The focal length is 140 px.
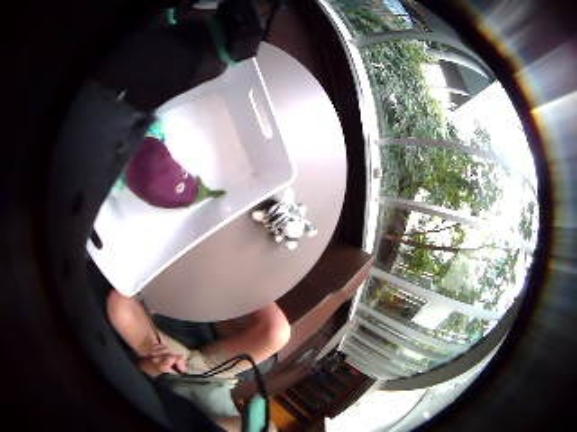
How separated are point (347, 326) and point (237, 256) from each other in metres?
2.819

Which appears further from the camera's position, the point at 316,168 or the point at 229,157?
the point at 316,168

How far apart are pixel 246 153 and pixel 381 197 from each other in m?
1.603

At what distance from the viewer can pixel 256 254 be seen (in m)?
0.391

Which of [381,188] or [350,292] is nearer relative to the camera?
[350,292]

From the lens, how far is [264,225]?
38.6 centimetres

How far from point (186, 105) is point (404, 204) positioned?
69.15 inches

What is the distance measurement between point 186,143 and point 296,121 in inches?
12.19

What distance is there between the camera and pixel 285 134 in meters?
0.362

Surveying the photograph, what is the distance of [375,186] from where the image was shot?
53.69 inches

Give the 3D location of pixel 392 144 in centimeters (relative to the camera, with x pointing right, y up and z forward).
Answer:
(101.7, 65.0, 111.0)

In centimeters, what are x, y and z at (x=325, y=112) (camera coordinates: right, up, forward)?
(12.2, 36.1, 43.6)

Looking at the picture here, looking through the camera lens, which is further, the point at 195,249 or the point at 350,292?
the point at 350,292

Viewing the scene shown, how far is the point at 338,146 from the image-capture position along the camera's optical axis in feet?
1.684

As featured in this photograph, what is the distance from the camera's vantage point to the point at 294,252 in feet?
1.605

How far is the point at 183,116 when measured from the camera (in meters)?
0.193

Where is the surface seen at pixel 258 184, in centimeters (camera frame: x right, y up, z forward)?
(-6.5, 4.5, 25.3)

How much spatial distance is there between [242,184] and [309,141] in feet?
0.885

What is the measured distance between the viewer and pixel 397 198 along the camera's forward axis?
1271 millimetres

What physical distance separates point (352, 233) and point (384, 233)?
46.9cm

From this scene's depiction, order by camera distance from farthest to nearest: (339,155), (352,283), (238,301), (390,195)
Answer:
(390,195) > (352,283) > (339,155) > (238,301)

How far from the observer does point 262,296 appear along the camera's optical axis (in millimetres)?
436

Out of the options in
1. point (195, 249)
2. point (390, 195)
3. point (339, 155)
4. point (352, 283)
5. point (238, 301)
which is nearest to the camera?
point (195, 249)
